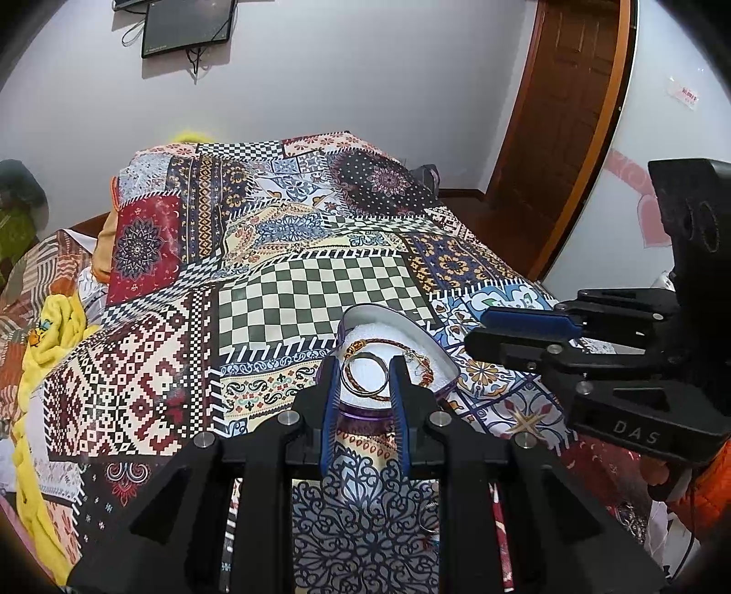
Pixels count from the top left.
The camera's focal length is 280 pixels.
<question>Find the distance between the heart-shaped tin located at column 415, row 340 and the camera.</question>
<answer>8.6 inches</answer>
<question>How far is the bed located at column 319, row 283 from me, looking through this camera?</question>
<answer>10.8 inches</answer>
<question>camera to the surface at column 318, row 86 distance pls</question>
<answer>42.9 inches</answer>
<question>What's the camera depth reading for the surface at column 433, row 82?</question>
<answer>50.8 inches</answer>
<question>how far is the surface at column 409, row 211 from the heart-shaped tin located at column 415, row 340 in real life</question>
<answer>18.3 inches</answer>
